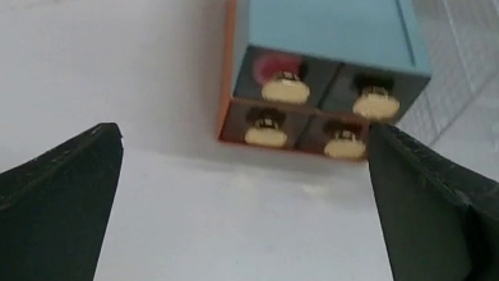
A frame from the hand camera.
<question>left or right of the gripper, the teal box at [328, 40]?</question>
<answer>My answer: right.</answer>
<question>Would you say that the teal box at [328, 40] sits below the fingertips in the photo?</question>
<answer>No.</answer>
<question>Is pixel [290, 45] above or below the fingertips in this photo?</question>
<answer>Pixel [290, 45] appears above the fingertips in the photo.</answer>
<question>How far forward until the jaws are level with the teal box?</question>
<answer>20.8 centimetres along the approach axis.</answer>
